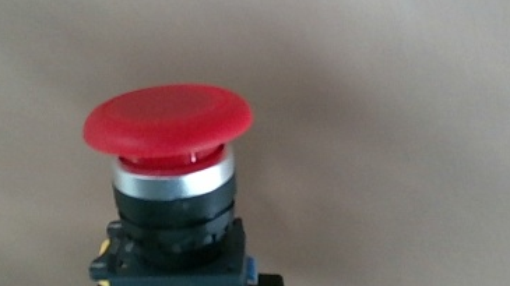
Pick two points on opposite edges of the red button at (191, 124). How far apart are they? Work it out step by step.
Actual size ≈ 4.1 cm
Edge pixels: (84, 124), (250, 124)
Apparent size = 250 - 84 = 166 px
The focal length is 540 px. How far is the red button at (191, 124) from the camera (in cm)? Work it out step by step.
Distance = focal length × actual size / apparent size = 540 × 4.1 / 166 = 13.3 cm
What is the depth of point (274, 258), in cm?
20.6
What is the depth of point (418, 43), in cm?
18.4
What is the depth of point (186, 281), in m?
0.13
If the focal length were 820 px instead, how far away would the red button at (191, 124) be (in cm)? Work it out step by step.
Distance = focal length × actual size / apparent size = 820 × 4.1 / 166 = 20.3 cm
